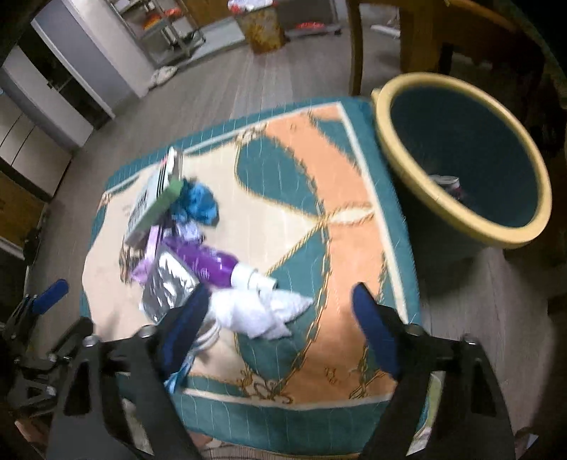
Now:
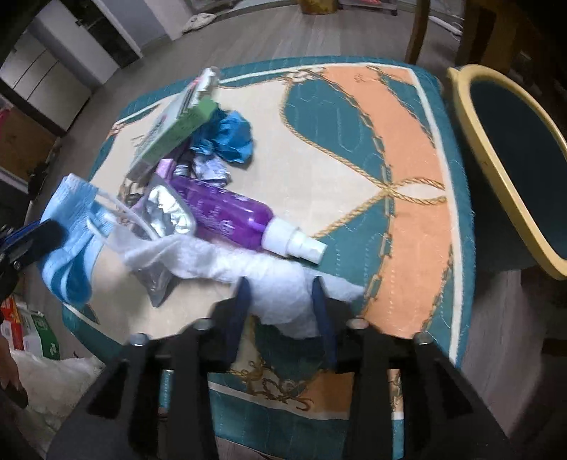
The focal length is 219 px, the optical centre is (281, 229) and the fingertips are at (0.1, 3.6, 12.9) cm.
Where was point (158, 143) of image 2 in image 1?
[145, 216]
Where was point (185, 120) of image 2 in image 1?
[162, 198]
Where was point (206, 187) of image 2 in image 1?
[188, 245]
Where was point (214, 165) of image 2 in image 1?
[191, 227]
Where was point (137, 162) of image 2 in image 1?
[132, 232]
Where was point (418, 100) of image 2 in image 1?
[345, 134]
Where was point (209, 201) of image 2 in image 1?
[191, 255]
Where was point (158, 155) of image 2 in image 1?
[148, 225]
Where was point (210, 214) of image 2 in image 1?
[193, 265]
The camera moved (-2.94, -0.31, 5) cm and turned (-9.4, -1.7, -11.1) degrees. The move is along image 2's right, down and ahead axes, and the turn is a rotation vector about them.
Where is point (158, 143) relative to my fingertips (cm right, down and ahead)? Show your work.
Same point in image 1: (145, 216)
Lens distortion: too large to triangulate
Depth ≈ 15.4 cm
Right of the camera ≈ -10.5 cm
Down from the camera ≈ -7.4 cm
Offset = (right, down, depth) - fingertips = (-10.5, -7.4, 15.4) - (0.1, 3.6, 12.9) = (-10.6, -11.0, 2.5) cm
Between the fingers? no
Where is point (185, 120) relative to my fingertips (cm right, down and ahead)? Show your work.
Same point in image 1: (162, 198)
Lens distortion: too large to triangulate
Depth ≈ 13.8 cm
Right of the camera ≈ -7.3 cm
Down from the camera ≈ -8.3 cm
Offset = (right, down, depth) - fingertips = (-7.3, -8.3, 13.8) - (0.1, 3.6, 12.9) = (-7.4, -11.9, 0.9) cm
Between the fingers? no
